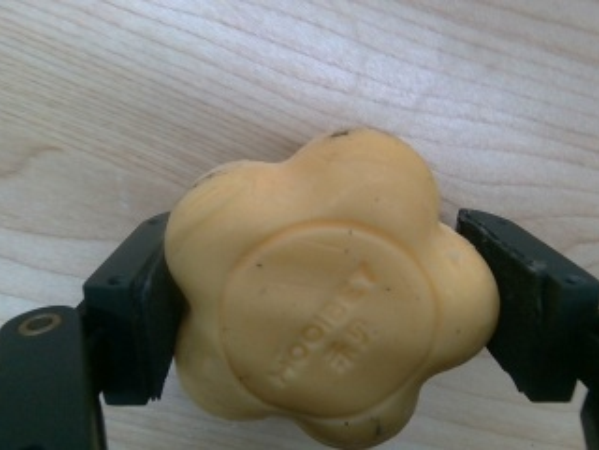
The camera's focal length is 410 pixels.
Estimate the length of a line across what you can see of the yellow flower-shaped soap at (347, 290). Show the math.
Physical size ≈ 5.8 cm
Opposite edges: (178, 339), (478, 253)
Size in pixels = √((478 − 178)² + (339 − 253)²) = 312 px
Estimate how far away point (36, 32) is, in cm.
10.3
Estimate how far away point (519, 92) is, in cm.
10.6
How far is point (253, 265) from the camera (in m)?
0.064
